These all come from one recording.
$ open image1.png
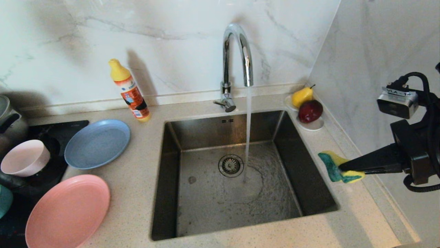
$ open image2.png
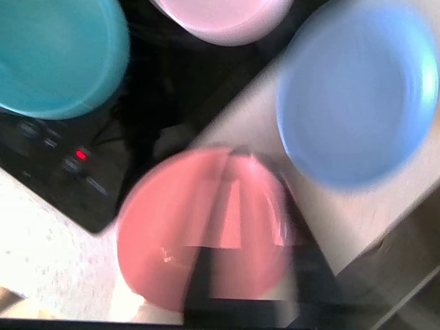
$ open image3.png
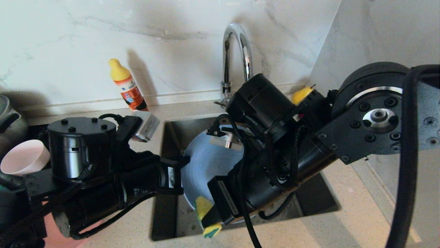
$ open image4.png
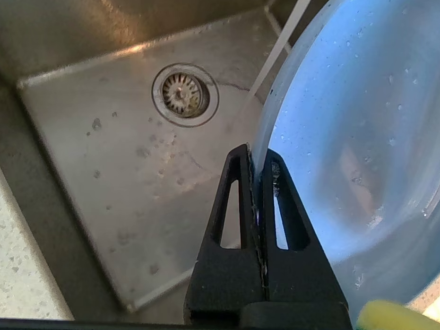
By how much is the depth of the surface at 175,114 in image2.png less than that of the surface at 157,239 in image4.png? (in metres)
0.158 meters
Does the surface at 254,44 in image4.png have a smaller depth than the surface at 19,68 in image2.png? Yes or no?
No
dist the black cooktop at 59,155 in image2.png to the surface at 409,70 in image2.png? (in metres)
0.406 meters
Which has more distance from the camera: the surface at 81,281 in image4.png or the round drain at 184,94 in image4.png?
The round drain at 184,94 in image4.png
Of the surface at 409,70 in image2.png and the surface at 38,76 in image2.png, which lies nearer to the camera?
The surface at 38,76 in image2.png
